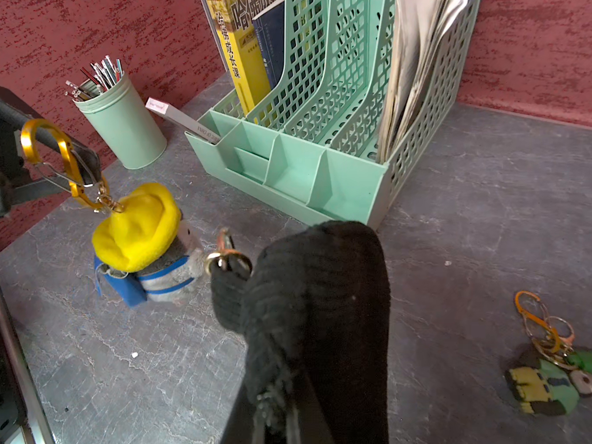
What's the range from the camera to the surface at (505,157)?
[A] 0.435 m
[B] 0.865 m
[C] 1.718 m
A
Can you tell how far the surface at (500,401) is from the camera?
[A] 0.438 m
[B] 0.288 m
B
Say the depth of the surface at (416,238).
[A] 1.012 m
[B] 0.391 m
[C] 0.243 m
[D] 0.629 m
B
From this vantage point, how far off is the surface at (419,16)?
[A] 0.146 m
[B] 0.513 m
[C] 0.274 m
C
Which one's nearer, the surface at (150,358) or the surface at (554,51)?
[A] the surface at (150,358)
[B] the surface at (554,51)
A
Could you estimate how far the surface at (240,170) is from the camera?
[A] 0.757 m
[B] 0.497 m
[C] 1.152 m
B
